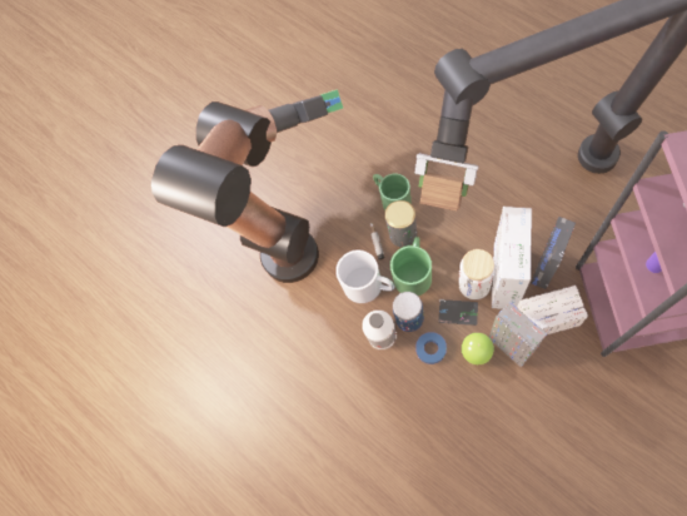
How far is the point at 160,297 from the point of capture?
55.32 inches

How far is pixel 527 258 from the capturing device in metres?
1.084

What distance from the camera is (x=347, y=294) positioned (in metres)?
1.313

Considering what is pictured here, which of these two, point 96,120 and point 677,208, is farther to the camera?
point 96,120

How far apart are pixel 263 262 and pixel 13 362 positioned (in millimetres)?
595

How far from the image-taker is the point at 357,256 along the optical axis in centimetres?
128.2

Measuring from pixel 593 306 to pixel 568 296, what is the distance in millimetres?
90

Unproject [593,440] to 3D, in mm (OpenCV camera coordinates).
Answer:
(511, 373, 1139)

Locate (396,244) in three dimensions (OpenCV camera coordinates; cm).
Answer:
(12.4, -3.0, 134.8)

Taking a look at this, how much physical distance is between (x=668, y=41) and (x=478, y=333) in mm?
672

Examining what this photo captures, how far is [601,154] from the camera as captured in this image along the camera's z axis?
1299 mm

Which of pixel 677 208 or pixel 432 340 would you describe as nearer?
pixel 677 208

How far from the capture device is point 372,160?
4.763 feet

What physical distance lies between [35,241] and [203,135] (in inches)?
24.60

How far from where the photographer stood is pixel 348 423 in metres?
1.233

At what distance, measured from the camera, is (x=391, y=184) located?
1.375m
